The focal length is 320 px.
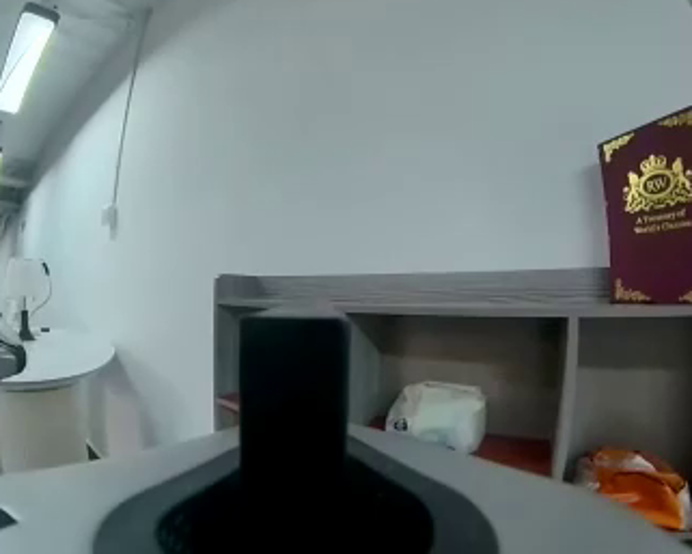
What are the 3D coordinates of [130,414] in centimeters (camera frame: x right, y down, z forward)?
(-87.5, 58.1, 111.9)

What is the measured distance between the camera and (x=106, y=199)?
1357mm

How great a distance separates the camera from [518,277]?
0.477 meters

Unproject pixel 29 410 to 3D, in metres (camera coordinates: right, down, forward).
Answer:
(-0.854, 0.379, 0.618)

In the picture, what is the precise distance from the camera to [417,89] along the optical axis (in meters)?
0.577

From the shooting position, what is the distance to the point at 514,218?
1.614ft

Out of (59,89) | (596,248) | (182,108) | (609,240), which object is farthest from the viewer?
(59,89)

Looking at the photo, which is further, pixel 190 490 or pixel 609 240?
pixel 609 240

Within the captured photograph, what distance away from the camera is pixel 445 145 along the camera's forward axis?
55.1 cm

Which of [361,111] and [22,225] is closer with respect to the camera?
[361,111]

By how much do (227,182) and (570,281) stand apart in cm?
82.6

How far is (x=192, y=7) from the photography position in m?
1.093

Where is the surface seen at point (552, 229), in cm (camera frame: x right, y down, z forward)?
(31.9, -7.1, 46.1)

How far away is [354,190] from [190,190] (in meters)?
0.602

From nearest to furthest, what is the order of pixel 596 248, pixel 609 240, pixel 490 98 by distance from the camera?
pixel 609 240 < pixel 596 248 < pixel 490 98

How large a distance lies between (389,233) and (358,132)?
0.749 ft

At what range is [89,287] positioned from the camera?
4.646 ft

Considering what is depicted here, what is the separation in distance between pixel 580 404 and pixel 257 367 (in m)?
0.545

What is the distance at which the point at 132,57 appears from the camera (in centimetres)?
140.3

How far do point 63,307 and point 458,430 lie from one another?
95.24 inches

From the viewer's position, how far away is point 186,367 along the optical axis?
91.4cm

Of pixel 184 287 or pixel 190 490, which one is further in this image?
pixel 184 287

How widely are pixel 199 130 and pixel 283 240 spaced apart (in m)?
0.567
